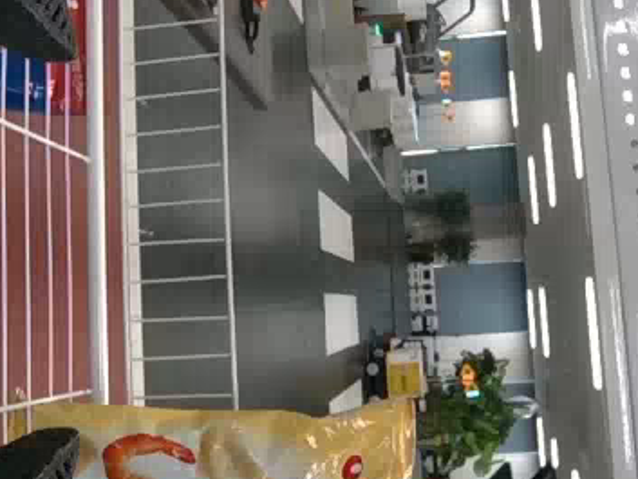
In this picture, how far from the camera is the spot at pixel <232, 478> (millimetres)?
402mm
Does the spot at pixel <47, 103> fall at a range of less than 950mm from the camera?
Yes
Farther one, the spot at pixel <244, 78> or the spot at pixel <637, 463>?
The spot at pixel <244, 78>
How far off is the spot at pixel <107, 472> from whoever took this picture (millimetres)?
408mm
What's the camera's distance to the spot at pixel <167, 474> (millimetres)?
403mm
Need depth of the spot at pixel <187, 438> from the camera. In millimetres, please.
412mm
